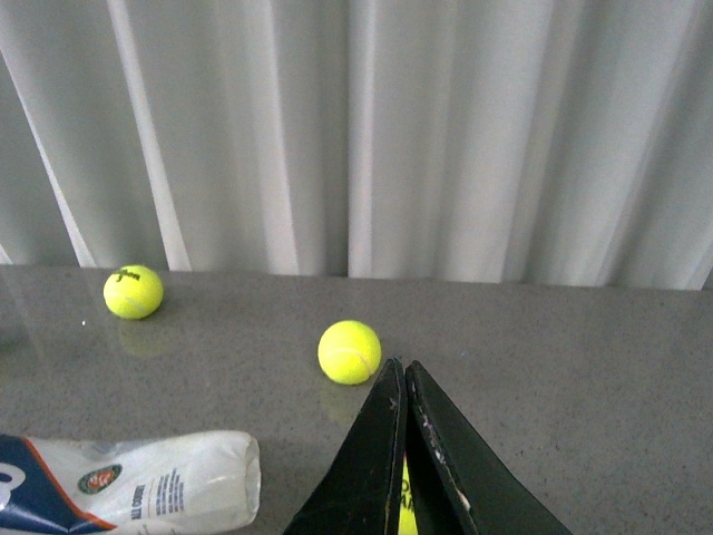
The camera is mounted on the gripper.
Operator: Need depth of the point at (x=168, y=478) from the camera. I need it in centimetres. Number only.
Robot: 32.4
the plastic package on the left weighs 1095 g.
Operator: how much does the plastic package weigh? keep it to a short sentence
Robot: it weighs 1095 g.
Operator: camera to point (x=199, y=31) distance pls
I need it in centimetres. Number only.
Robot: 52.5
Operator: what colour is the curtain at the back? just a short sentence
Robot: the curtain is light grey.
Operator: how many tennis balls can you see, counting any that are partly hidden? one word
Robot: three
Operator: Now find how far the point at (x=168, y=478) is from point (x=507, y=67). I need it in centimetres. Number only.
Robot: 54.1
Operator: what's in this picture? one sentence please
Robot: a dark gripper is over a speckled grey surface with yellow-green tennis balls and a white and blue plastic package on it, with a pale grey curtain behind.
